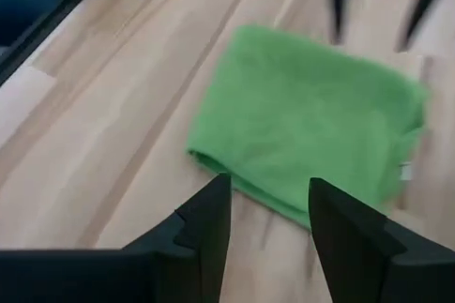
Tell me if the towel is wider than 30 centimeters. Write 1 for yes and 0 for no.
0
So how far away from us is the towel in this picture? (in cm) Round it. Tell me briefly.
Estimated at 29 centimeters.
